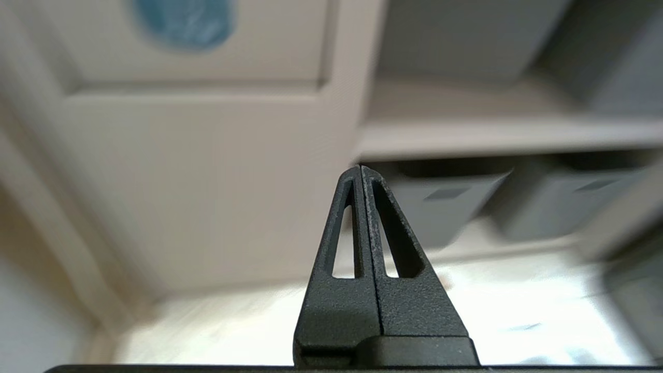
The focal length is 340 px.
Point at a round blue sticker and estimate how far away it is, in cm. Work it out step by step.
Pixel: (181, 20)
Edge pixels: (140, 25), (233, 25)
Apparent size = 233 - 140 = 93 px
Physical size ≈ 9.5 cm
Depth = focal length × physical size / apparent size = 340 × 9.5 / 93 = 34.7 cm
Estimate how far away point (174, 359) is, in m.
0.70
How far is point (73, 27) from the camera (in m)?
0.34
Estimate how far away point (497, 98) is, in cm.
67.8
